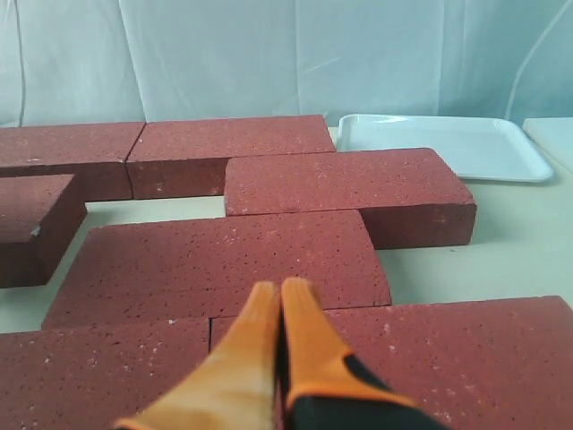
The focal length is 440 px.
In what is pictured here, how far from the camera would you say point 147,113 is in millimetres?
729

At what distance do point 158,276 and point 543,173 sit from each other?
46.2 centimetres

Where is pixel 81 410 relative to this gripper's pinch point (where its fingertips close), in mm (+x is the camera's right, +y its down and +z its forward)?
(-108, 83, 119)

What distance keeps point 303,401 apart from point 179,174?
46.5 centimetres

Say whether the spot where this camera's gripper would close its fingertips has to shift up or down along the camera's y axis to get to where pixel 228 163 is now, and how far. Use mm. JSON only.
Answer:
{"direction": "up", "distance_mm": 68}

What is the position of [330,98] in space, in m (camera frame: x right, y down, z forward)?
(0.074, -0.159, 0.717)

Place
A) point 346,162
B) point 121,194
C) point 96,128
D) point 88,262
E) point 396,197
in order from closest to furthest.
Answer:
point 88,262, point 396,197, point 346,162, point 121,194, point 96,128

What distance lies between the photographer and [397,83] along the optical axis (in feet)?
2.31

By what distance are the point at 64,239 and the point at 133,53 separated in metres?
0.36

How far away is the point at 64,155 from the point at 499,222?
486 mm

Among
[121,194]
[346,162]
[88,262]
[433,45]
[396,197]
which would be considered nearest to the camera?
[88,262]

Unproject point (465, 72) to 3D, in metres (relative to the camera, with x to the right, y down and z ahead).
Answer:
(0.282, -0.194, 0.696)

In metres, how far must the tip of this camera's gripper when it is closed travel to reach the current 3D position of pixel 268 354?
0.04

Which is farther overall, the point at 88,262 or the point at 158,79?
the point at 158,79

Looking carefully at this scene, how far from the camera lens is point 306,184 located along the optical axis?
0.44 m

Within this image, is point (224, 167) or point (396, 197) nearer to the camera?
point (396, 197)

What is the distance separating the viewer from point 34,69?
692mm

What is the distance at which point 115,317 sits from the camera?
0.972ft

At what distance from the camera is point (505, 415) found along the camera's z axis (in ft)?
0.77

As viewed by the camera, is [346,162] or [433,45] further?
[433,45]

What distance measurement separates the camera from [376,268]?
0.33 metres

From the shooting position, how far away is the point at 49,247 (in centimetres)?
40.5

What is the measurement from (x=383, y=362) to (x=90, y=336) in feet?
0.60

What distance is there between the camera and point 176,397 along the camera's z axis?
2.60 inches

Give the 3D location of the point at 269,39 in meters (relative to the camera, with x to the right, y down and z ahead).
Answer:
(-0.023, -0.237, 0.671)

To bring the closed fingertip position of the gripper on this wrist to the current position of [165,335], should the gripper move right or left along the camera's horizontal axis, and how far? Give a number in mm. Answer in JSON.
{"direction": "left", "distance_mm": 75}

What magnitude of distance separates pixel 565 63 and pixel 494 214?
14.73 inches
